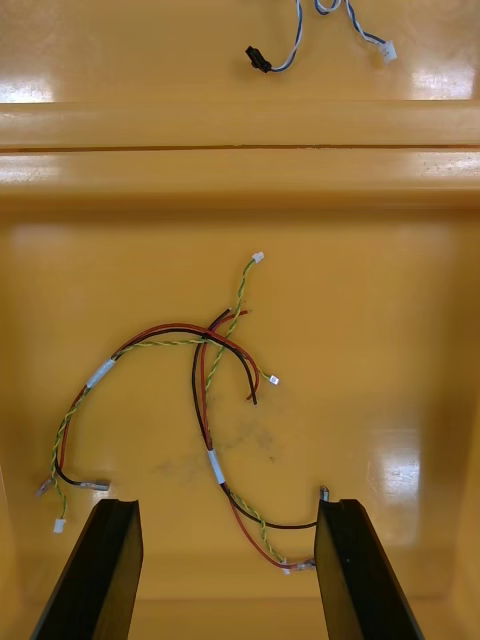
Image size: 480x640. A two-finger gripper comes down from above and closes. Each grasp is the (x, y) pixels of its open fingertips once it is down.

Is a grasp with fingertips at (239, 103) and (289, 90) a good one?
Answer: No

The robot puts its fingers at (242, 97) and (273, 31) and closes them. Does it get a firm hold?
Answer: Yes

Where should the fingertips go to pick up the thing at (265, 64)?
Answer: [[236, 88], [278, 43]]

